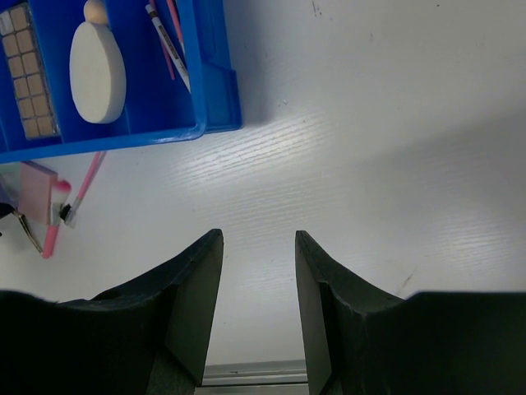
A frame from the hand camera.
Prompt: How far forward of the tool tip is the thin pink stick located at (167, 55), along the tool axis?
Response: Roughly 0.228 metres.

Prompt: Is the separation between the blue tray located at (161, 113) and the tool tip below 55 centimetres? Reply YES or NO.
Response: YES

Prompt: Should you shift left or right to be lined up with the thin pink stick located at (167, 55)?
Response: My answer: left.

